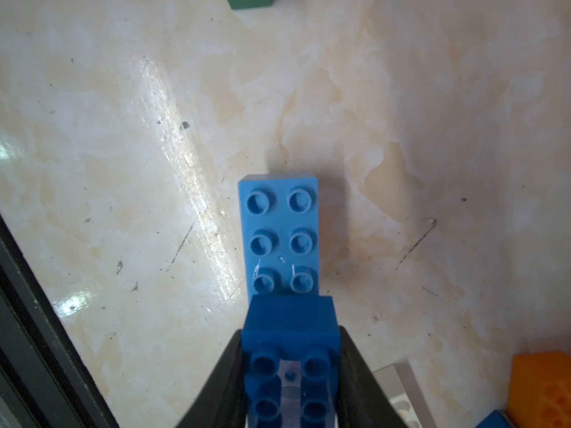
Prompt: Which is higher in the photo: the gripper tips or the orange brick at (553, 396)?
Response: the gripper tips

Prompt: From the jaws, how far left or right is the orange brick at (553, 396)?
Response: right by 15.6 centimetres

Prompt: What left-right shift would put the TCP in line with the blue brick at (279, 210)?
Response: left by 0.6 centimetres

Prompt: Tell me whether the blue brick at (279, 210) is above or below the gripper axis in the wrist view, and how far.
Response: up by 4.5 centimetres

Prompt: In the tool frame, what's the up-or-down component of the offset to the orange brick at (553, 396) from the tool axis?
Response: down by 7.1 centimetres

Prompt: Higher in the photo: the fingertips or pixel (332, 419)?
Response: the fingertips

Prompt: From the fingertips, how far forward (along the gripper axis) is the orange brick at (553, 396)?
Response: 2.1 centimetres

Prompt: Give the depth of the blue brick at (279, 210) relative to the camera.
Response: 9.5 centimetres

